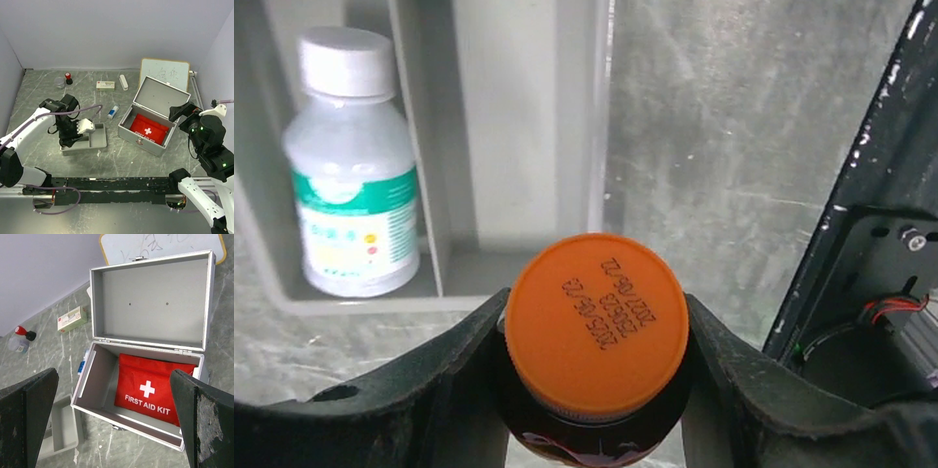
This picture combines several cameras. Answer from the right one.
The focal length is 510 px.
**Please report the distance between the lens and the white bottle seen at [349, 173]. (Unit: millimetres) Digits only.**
181

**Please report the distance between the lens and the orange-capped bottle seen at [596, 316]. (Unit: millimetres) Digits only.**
105

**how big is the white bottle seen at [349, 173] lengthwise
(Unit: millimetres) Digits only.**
105

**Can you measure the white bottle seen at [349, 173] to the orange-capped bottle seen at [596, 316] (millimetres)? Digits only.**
127

